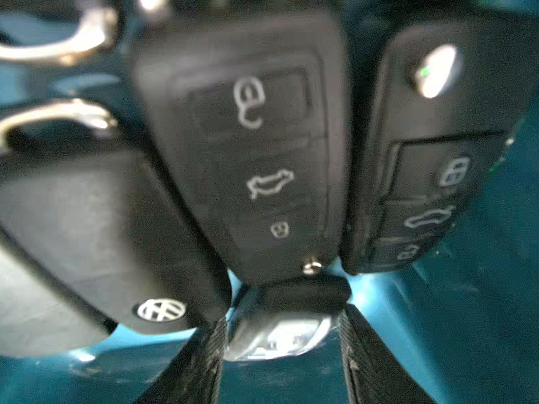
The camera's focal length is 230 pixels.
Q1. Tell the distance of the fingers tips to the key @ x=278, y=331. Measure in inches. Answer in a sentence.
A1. The key @ x=278, y=331 lies roughly 1.1 in from the fingertips.

